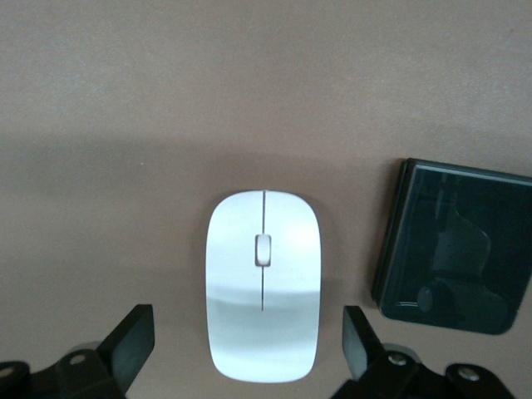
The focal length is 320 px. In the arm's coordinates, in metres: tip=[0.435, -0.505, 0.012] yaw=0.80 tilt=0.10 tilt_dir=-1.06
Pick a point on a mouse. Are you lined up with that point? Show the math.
Mouse: pixel (263, 285)
Spot straight below the gripper: (248, 324)
Error right in the image ≈ 0.008 m
Error up in the image ≈ 0.025 m
Image right, in the arm's axes = (cos(yaw), sin(yaw)) = (cos(0.80), sin(0.80)) = (0.697, 0.717)
Image up, in the arm's axes = (-sin(yaw), cos(yaw)) = (-0.717, 0.697)
Move = error right × image right + error up × image up = 0.008 × (0.697, 0.717) + 0.025 × (-0.717, 0.697) = (-0.012, 0.023) m
New position = tip + move = (0.435, -0.505) + (-0.012, 0.023) = (0.423, -0.482) m
Distance to move = √((-0.012)² + 0.023²) = 0.026 m
Lined up (within 0.02 m)? 0.026 ≥ 0.02, so no
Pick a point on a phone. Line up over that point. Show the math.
Phone: pixel (453, 246)
Spot straight below the gripper: (248, 324)
Error right in the image ≈ 0.102 m
Error up in the image ≈ 0.040 m
Image right, in the arm's axes = (cos(yaw), sin(yaw)) = (cos(0.80), sin(0.80)) = (0.697, 0.717)
Image up, in the arm's axes = (-sin(yaw), cos(yaw)) = (-0.717, 0.697)
Move = error right × image right + error up × image up = 0.102 × (0.697, 0.717) + 0.040 × (-0.717, 0.697) = (0.042, 0.101) m
New position = tip + move = (0.435, -0.505) + (0.042, 0.101) = (0.477, -0.404) m
Distance to move = √(0.042² + 0.101²) = 0.109 m
Lined up before the move (within 0.02 m)? 0.109 ≥ 0.02, so no
